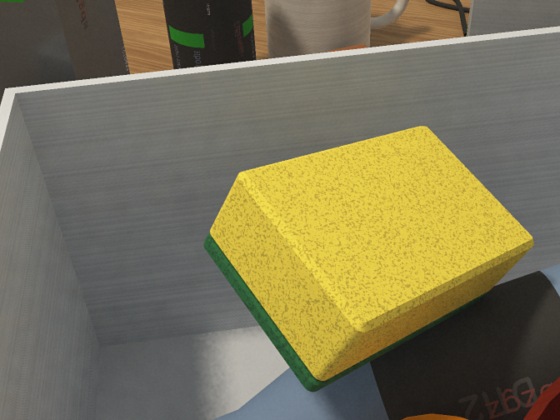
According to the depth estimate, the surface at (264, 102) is 0.323 m from the camera.
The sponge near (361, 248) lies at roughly 0.228 m from the camera.
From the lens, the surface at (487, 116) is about 0.344 m away.
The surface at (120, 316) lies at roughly 0.400 m from the camera.
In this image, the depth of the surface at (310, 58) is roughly 0.313 m.
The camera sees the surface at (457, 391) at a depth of 0.273 m.
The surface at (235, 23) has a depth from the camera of 0.539 m.
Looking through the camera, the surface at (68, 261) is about 0.363 m away.
